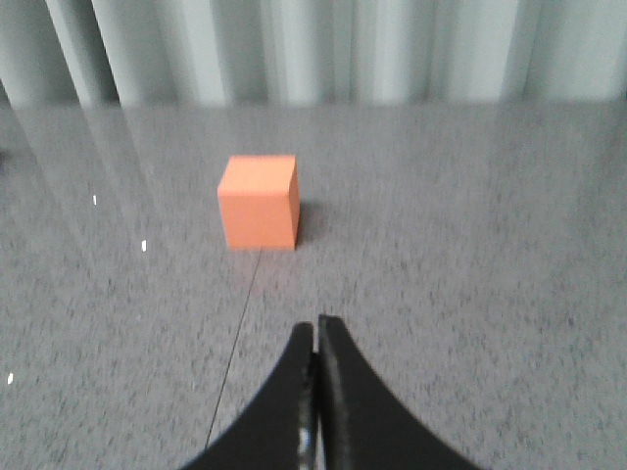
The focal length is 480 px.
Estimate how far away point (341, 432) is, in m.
0.071
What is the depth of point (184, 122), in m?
0.647
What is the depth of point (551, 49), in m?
0.646
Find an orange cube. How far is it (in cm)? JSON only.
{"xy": [258, 190], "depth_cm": 39.3}
